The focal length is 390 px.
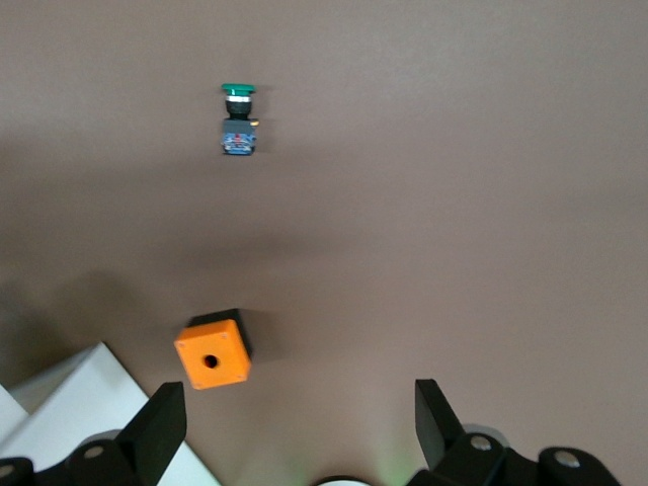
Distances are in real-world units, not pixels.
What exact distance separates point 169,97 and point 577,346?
0.652m

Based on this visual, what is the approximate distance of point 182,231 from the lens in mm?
517

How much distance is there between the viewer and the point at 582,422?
24.36 inches

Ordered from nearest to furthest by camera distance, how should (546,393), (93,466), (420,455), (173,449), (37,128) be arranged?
1. (93,466)
2. (173,449)
3. (37,128)
4. (546,393)
5. (420,455)

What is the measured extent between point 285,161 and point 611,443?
68.5 centimetres

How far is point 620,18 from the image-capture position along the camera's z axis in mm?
427

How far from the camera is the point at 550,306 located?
1.799ft

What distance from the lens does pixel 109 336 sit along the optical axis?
1.876ft

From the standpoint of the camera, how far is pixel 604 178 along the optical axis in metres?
0.487

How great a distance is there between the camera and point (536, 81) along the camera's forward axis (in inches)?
17.70

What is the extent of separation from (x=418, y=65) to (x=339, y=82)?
0.302 feet

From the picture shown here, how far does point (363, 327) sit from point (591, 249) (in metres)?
0.324

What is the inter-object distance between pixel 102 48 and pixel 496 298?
586 millimetres

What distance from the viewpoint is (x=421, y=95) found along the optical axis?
0.457 meters

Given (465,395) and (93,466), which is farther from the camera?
(465,395)

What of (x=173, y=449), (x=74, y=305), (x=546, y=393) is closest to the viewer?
(x=173, y=449)

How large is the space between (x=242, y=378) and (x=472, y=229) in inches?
14.22

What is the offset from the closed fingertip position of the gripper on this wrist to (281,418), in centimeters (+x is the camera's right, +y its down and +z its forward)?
(-6.0, 21.8, 45.8)

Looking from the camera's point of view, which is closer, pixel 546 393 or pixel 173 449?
pixel 173 449

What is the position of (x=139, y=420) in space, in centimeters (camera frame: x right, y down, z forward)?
(-5.7, 5.3, 11.8)

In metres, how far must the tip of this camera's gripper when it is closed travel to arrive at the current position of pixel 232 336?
0.368

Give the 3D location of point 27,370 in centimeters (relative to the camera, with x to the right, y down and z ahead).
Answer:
(-45.5, 19.1, 59.1)

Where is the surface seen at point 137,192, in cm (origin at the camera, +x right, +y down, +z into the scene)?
(-24.3, -6.6, 50.0)

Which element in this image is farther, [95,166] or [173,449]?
[95,166]

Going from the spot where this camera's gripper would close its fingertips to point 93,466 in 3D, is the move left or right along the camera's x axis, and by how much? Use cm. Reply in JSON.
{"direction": "left", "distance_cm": 4.8}

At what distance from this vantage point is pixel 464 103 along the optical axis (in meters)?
0.459

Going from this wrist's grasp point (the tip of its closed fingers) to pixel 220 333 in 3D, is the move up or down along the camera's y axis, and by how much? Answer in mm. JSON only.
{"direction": "down", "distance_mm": 54}
